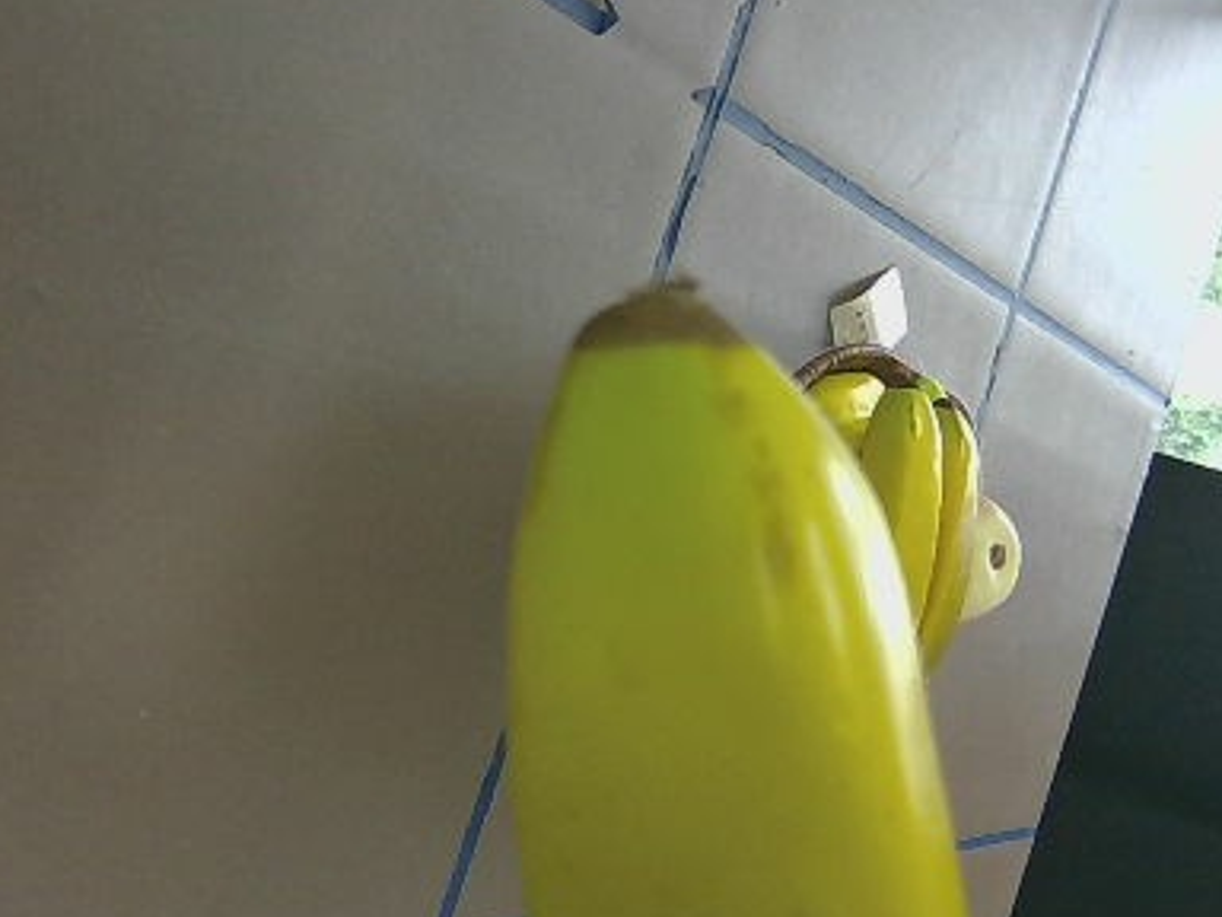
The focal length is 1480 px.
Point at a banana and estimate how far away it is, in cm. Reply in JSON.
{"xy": [727, 781], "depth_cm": 13.4}
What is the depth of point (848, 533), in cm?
14.9
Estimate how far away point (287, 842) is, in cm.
56.2
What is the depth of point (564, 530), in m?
0.143
